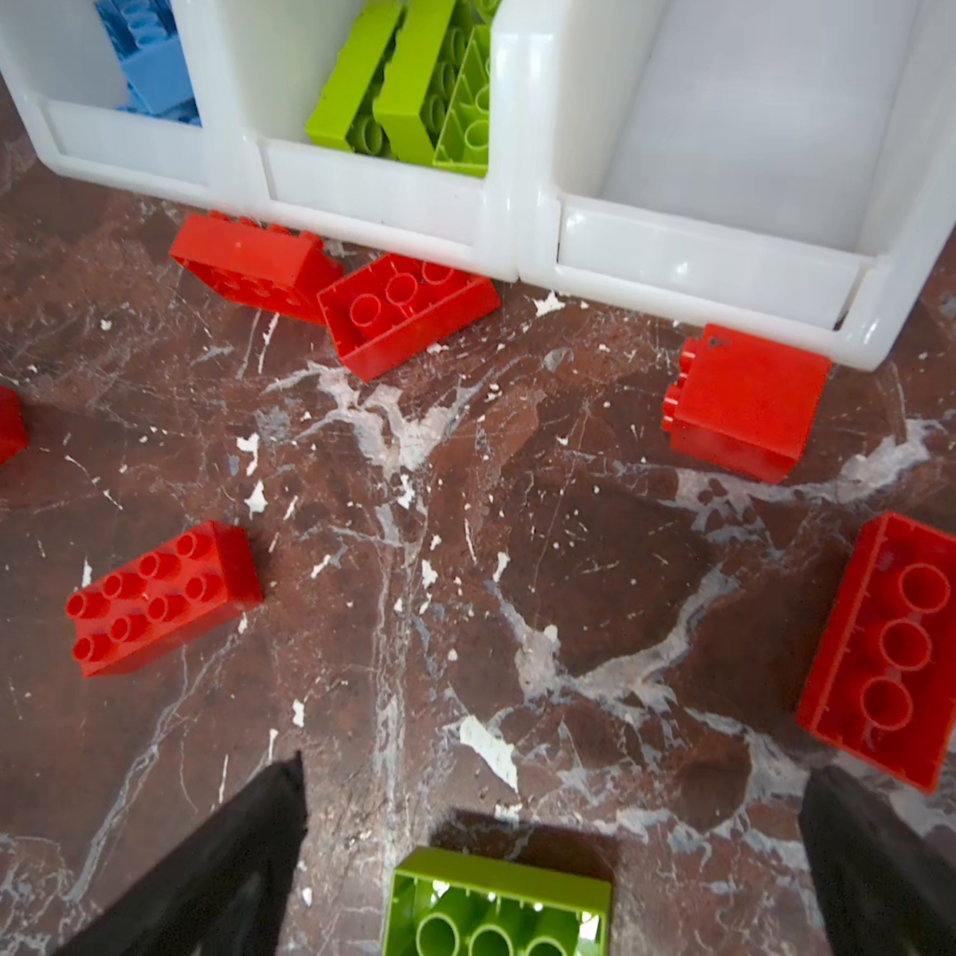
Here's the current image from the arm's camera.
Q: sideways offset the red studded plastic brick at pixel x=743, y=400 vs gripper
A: Measured sideways from the fingers, the position of the red studded plastic brick at pixel x=743, y=400 is 62 millimetres to the right.
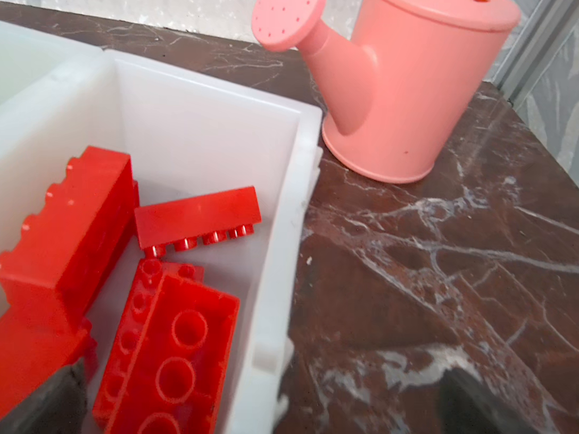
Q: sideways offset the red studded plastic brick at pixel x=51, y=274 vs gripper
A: Measured sideways from the fingers, the position of the red studded plastic brick at pixel x=51, y=274 is 64 millimetres to the left.
